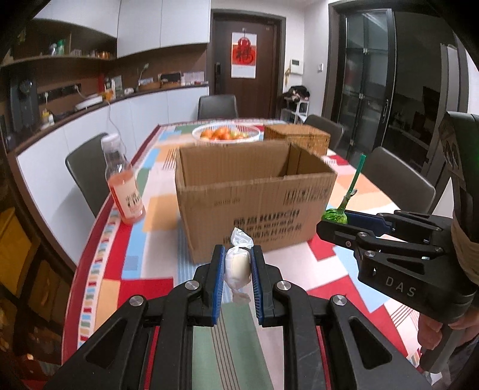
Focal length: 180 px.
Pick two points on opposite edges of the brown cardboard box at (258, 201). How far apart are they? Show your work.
Actual size ≈ 20.2 cm
Opposite edges: (249, 143), (267, 250)
Size in pixels = √((267 − 249)² + (250 − 143)²) = 109 px
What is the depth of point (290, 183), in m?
0.232
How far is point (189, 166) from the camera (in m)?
0.333
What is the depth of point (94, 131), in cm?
95.2
